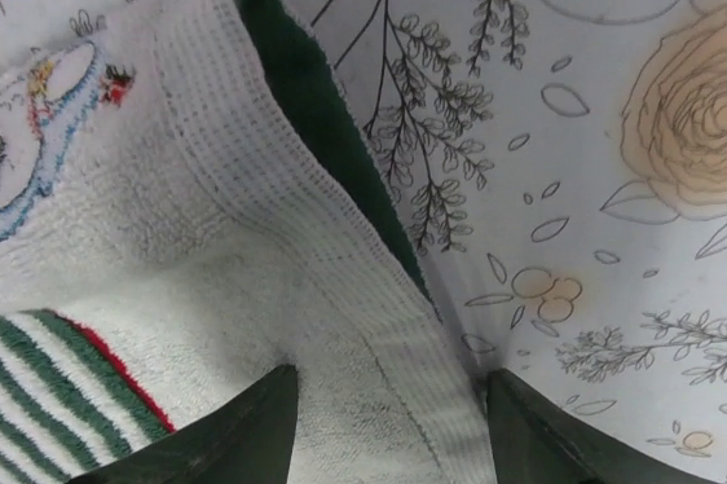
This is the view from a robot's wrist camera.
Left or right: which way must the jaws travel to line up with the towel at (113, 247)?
left

